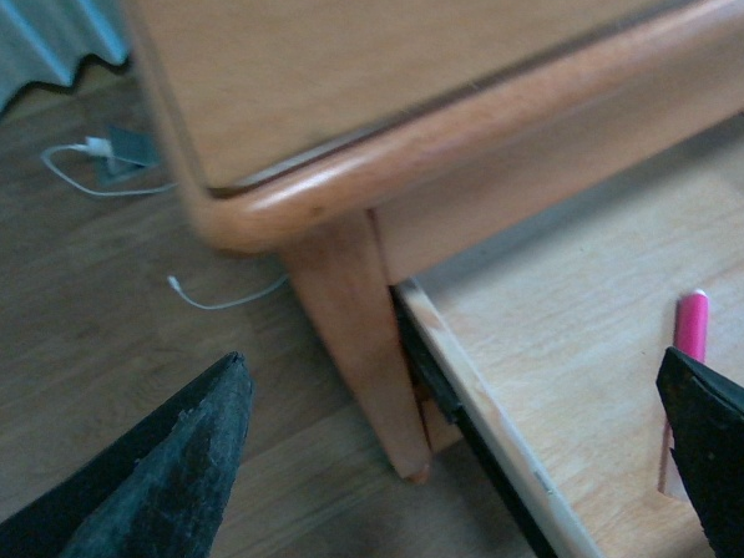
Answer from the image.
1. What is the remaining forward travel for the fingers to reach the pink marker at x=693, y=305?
Around 190 mm
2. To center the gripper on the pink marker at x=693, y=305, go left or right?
Right
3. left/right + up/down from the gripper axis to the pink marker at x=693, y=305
183 mm to the right, 108 mm down
